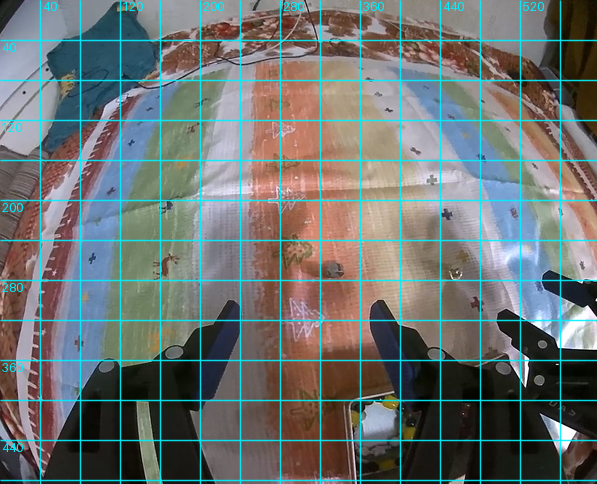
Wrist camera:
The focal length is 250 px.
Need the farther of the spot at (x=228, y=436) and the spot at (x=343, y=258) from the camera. the spot at (x=343, y=258)
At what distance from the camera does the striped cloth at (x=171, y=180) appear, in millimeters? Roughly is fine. 295 mm
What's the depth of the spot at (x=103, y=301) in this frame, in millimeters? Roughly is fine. 218 mm
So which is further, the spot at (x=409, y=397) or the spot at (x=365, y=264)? the spot at (x=365, y=264)
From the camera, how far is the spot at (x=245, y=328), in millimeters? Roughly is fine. 208 mm
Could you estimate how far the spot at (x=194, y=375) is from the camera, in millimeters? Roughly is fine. 69 mm
